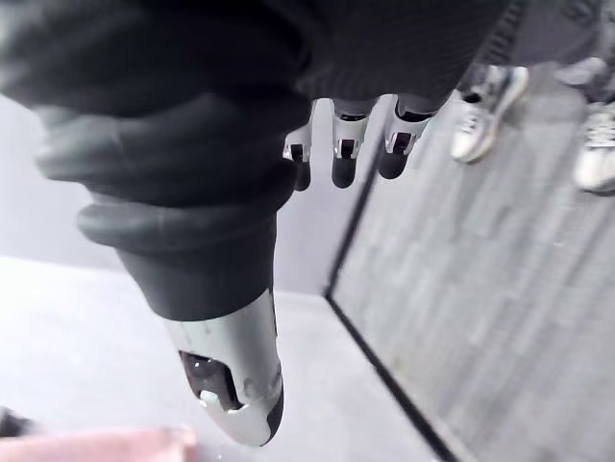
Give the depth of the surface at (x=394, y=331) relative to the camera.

Roughly 943 millimetres.

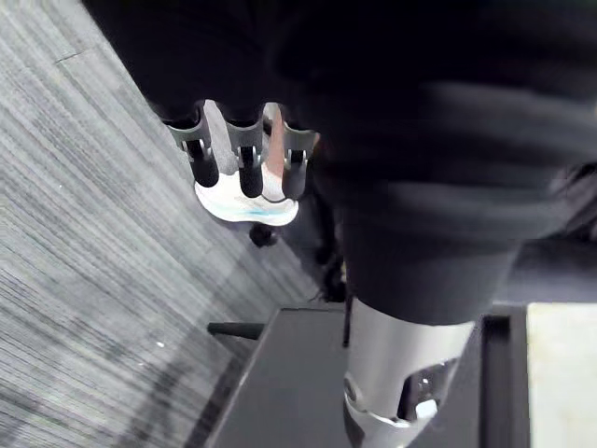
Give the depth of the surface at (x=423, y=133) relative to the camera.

Roughly 49 millimetres.

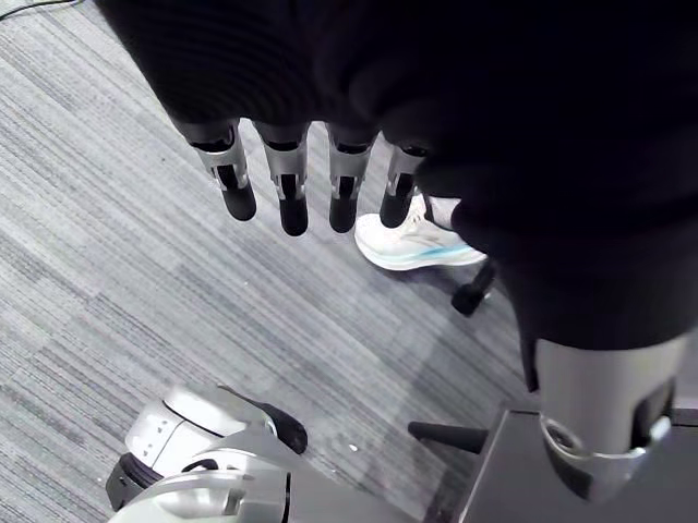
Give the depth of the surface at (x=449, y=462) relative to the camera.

Roughly 678 millimetres.

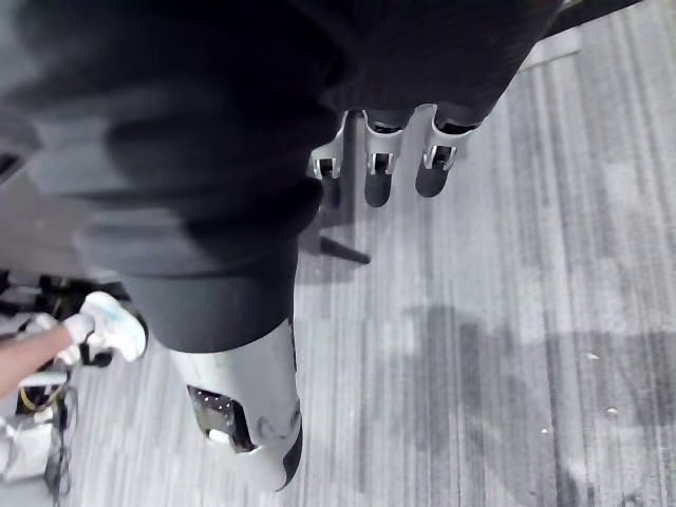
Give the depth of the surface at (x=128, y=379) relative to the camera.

Roughly 1137 millimetres.

